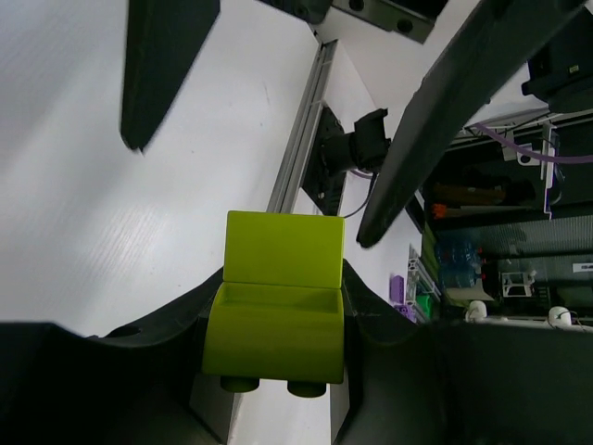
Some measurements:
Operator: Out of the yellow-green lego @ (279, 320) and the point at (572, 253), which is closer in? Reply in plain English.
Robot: The nearer one is the yellow-green lego @ (279, 320).
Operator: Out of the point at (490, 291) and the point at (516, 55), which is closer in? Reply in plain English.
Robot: The nearer one is the point at (516, 55).
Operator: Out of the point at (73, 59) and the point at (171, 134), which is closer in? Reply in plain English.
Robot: The nearer one is the point at (73, 59).
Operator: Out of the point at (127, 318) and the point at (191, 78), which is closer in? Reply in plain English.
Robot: The nearer one is the point at (127, 318).
